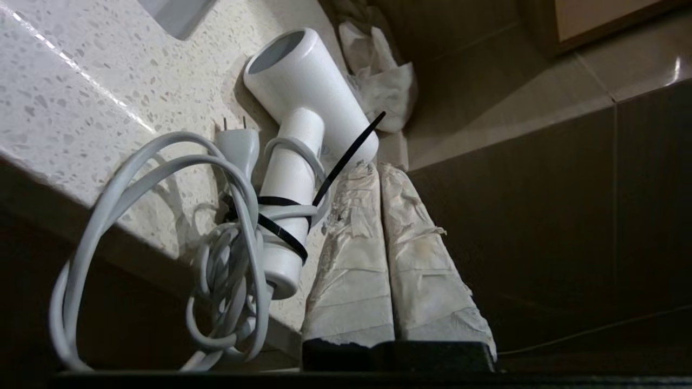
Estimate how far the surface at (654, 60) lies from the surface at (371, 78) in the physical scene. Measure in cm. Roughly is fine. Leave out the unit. 35
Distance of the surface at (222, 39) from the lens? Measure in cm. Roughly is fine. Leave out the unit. 28
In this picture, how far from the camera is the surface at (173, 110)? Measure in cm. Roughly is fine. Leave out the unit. 21
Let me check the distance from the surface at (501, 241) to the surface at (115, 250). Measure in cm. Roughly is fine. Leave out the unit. 57
